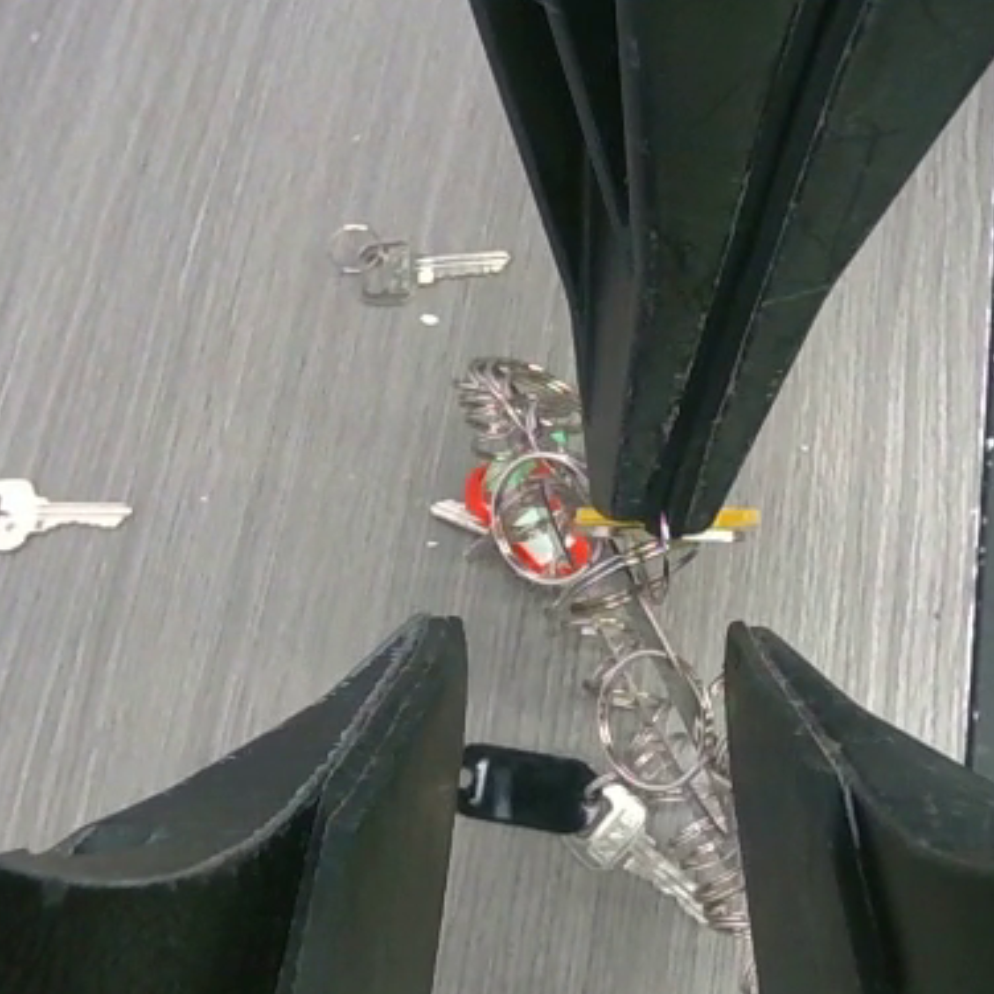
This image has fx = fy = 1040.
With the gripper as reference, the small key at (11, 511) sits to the left.
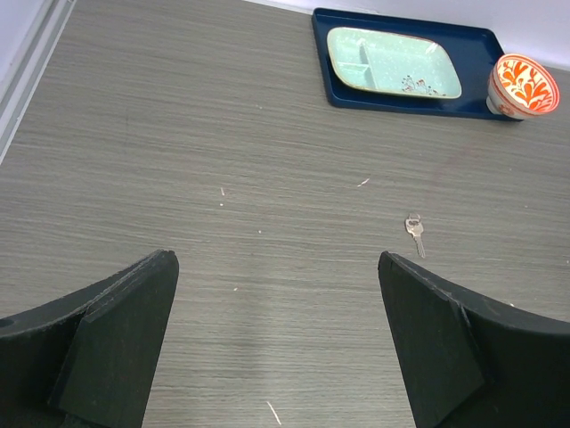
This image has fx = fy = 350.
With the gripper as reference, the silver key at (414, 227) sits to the right.
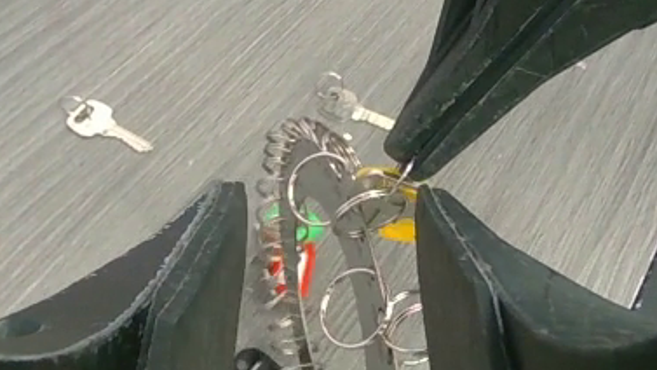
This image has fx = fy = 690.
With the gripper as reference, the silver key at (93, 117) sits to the left.
